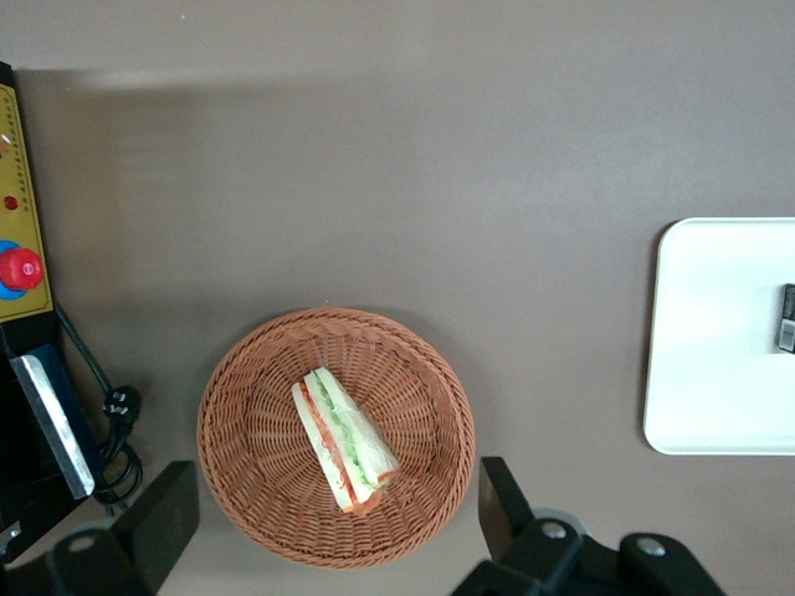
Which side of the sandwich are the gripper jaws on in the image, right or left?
right
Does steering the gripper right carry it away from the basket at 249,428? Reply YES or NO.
YES
